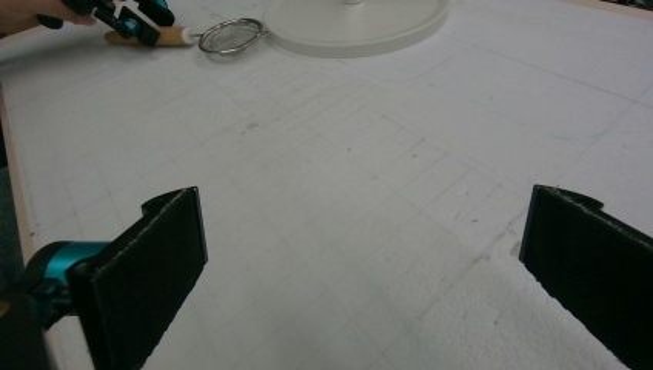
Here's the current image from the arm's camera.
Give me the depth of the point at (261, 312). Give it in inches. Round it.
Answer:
6
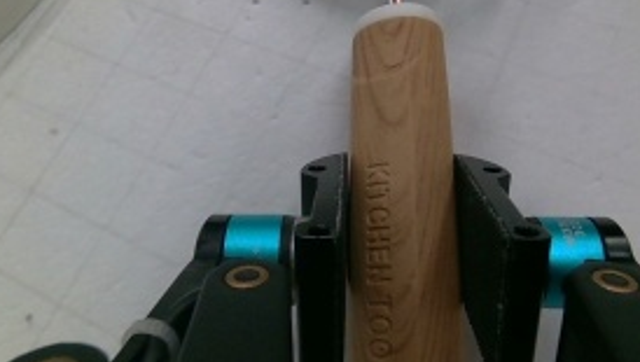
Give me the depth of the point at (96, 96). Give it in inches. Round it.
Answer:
5
